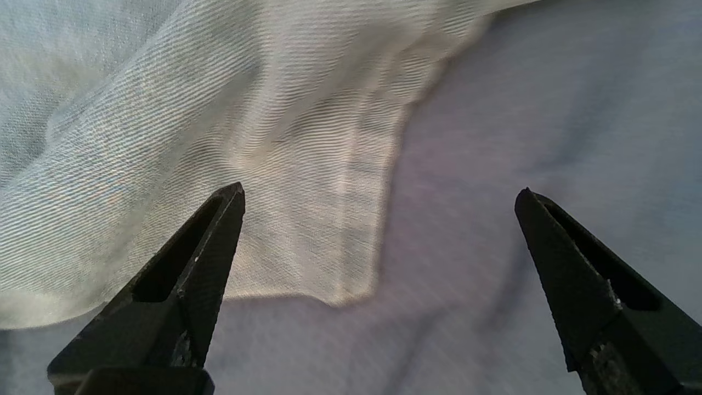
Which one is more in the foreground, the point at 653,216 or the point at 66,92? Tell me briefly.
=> The point at 653,216 is nearer the lens.
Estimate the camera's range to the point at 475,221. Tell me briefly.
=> 13.4cm or so.
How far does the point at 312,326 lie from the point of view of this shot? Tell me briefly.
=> 15.4cm from the camera.
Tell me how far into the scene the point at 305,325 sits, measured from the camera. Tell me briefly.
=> It's about 15.4cm away.
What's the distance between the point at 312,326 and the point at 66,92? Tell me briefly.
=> 15.8cm
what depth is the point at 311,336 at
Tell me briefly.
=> 15.4cm, roughly.
